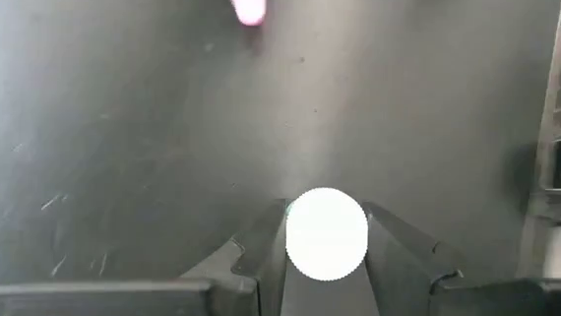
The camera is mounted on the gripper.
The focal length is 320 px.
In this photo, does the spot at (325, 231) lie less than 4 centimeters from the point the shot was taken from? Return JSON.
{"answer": false}
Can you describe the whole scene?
A dark gripper at the bottom of the view has a bright white round thing between its fingers, over a dull grey surface with some scratches and light reflections. A small pink and white object is cut off by the top edge. Part of a lighter structure runs along the right side.
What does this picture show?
It shows a view from above of a dark gripper with a white, round-topped object between its fingers, over a grey surface with a pinkish object at the top edge.
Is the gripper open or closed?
Partly open, around a white round thing
